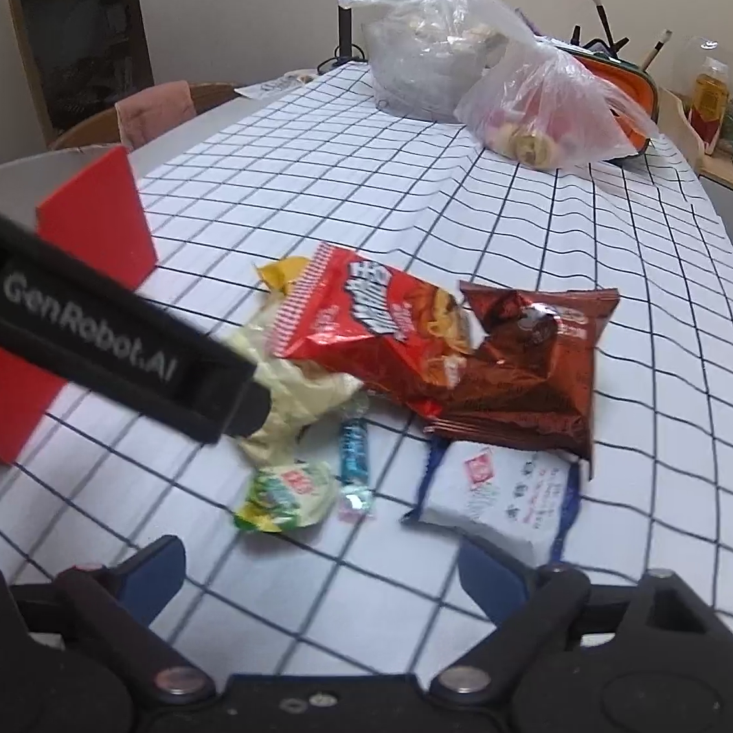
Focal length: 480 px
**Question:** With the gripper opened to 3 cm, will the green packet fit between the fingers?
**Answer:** No

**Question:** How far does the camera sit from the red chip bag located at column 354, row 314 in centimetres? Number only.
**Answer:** 22.6

